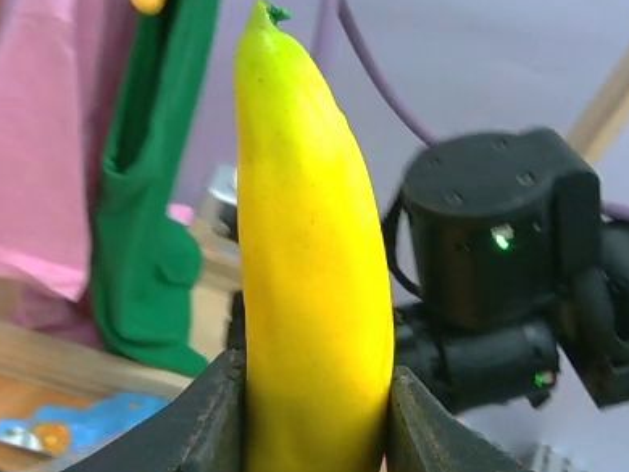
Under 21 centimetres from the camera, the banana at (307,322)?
yes
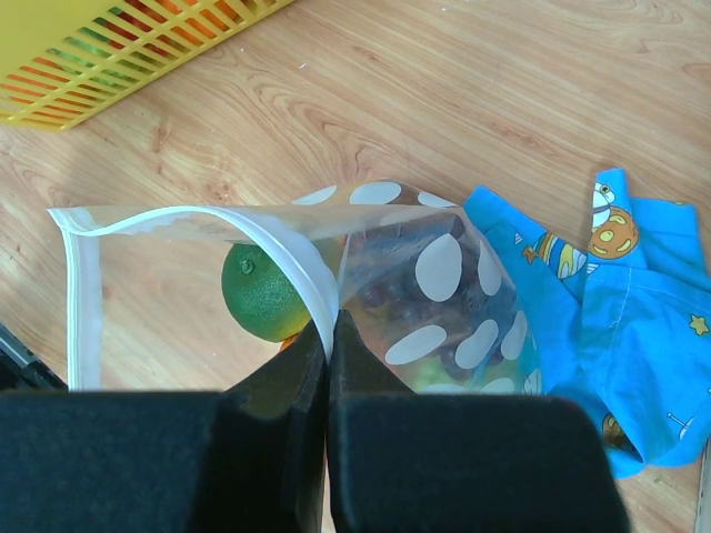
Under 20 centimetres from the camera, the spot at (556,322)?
no
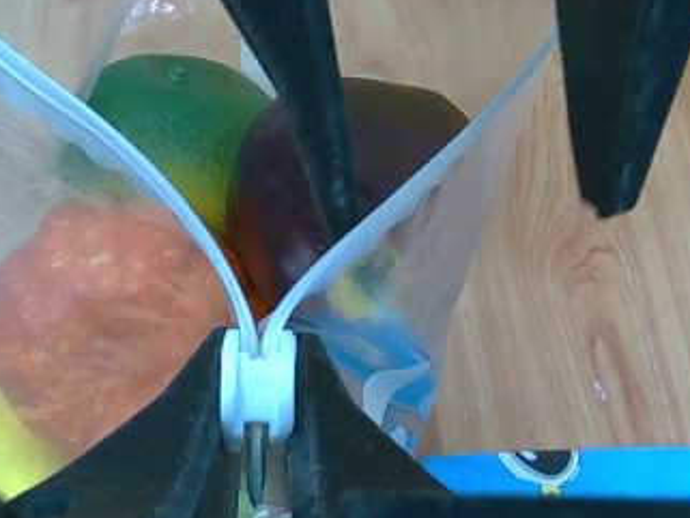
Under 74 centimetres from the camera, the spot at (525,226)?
yes
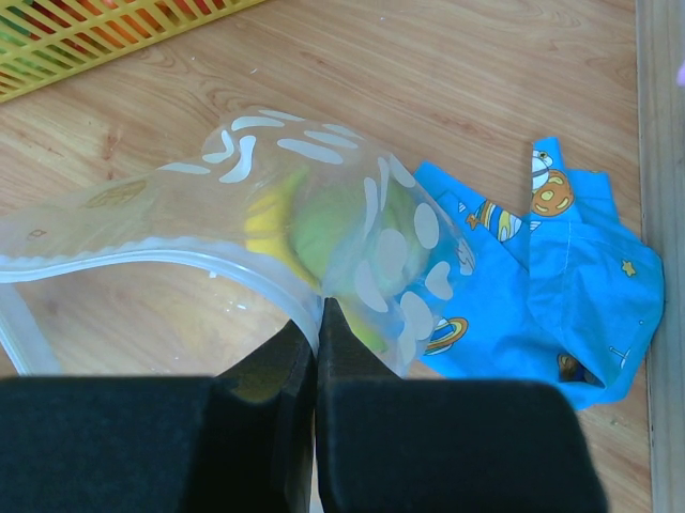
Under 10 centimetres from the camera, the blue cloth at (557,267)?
no
